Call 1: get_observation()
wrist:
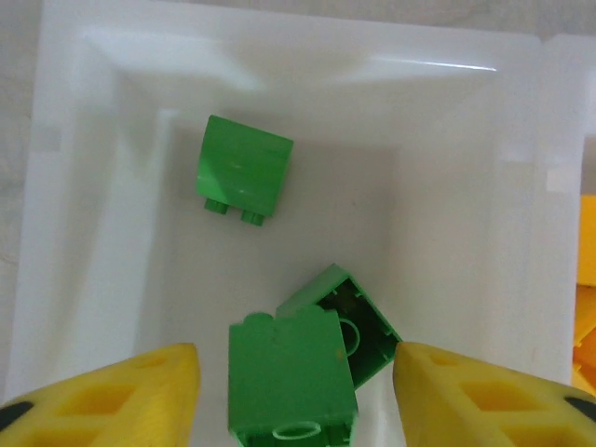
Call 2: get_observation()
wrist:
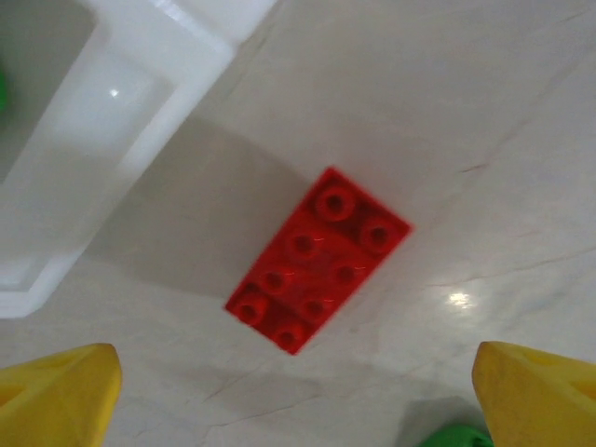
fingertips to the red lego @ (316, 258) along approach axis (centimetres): 3.1
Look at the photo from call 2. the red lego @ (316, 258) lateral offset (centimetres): 0.7 to the right
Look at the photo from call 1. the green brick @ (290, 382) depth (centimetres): 7.7
